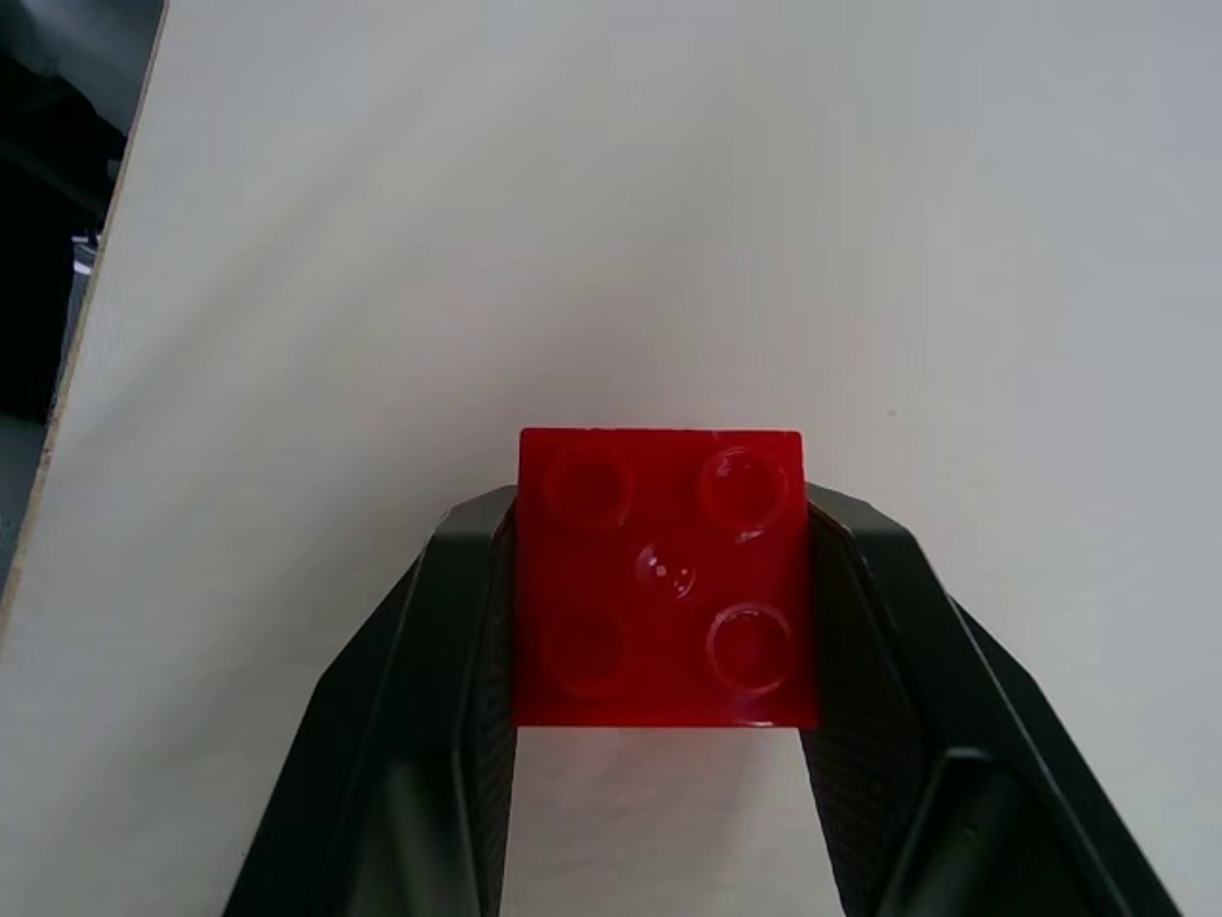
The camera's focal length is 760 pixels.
### Set the gripper width for the red cube at (659, 575): how wide is it? No need to be exact.
Roughly 0.03 metres.

### What's the range from the camera to the red cube at (659, 575)? No need to be exact.
Roughly 0.08 metres.

